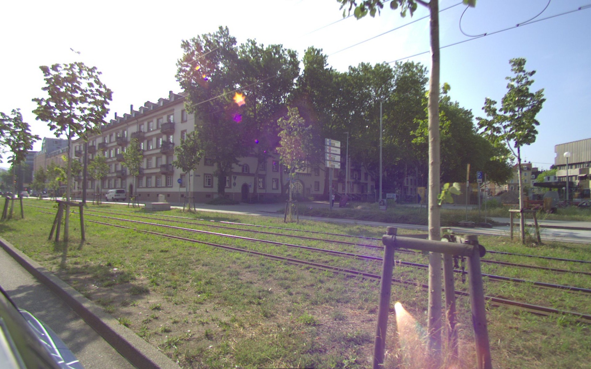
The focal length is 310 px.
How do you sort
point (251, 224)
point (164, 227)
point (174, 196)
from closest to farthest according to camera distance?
1. point (164, 227)
2. point (251, 224)
3. point (174, 196)

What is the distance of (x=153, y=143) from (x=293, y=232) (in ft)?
155

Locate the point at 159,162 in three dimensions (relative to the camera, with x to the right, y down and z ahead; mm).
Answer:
(-21752, -3399, 50786)

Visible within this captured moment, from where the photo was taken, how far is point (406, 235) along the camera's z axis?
11552 mm

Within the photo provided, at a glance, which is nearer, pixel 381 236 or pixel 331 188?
pixel 381 236

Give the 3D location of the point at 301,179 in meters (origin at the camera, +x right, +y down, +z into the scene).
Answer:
(2.07, -0.75, 61.38)

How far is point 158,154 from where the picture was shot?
167 feet

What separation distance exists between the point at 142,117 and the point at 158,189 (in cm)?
1424

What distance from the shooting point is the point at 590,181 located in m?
74.3

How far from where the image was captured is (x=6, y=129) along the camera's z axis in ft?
49.3

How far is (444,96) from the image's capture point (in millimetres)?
2306

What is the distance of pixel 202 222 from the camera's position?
610 inches

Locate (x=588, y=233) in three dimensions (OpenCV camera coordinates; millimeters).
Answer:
(14007, 2296, 14455)

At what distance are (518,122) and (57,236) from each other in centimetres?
1487

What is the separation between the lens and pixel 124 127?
60.6 meters

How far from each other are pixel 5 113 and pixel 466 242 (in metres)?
20.9

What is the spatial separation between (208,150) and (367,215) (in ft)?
75.2

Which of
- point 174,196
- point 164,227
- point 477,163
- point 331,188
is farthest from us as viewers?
point 477,163

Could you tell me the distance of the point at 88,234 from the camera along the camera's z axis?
9778 mm

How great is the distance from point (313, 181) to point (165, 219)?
4833 cm

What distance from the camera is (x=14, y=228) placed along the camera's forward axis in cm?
1157

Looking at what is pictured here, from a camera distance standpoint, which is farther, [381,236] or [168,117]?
[168,117]

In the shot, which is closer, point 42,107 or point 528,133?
point 42,107
